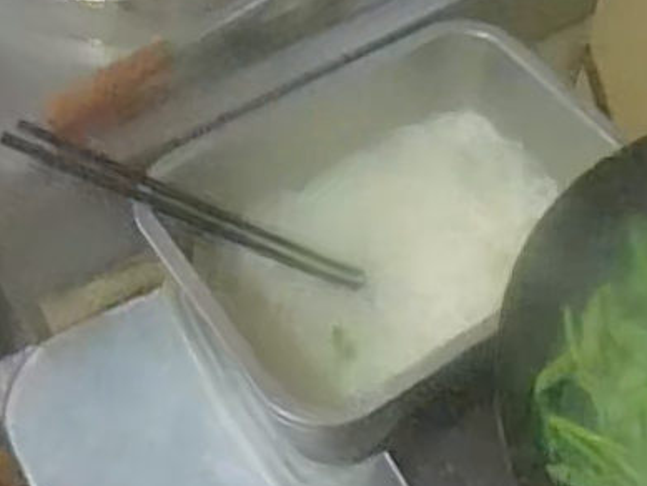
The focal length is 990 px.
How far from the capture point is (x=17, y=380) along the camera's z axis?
820 millimetres

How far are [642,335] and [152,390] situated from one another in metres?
0.401

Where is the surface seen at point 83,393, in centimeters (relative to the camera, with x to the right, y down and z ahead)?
(-19.3, 12.1, 80.5)

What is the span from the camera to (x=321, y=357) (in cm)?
76.6

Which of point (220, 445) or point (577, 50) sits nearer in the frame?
point (220, 445)

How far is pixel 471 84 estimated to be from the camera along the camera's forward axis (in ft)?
2.798

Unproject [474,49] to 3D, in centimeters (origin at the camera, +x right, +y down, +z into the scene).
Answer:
(12.9, -16.5, 83.6)

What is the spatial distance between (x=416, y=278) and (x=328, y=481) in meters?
0.174

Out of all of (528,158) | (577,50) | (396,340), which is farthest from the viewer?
(577,50)

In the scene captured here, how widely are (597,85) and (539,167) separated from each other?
0.241 m

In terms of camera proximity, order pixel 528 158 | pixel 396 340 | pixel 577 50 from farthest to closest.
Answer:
1. pixel 577 50
2. pixel 528 158
3. pixel 396 340

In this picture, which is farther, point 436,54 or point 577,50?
point 577,50

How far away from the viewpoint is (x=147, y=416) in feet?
2.616

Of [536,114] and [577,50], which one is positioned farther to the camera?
[577,50]

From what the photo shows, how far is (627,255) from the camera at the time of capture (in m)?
0.620

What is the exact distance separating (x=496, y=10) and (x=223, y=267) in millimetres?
324

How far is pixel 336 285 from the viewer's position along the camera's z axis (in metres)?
0.797

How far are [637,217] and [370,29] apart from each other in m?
0.315

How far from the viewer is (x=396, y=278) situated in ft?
2.613

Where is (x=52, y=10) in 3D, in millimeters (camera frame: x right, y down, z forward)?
(-258, -221, 947)

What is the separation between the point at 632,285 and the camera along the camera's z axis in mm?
610

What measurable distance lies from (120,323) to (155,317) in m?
0.029

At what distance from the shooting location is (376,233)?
2.685ft
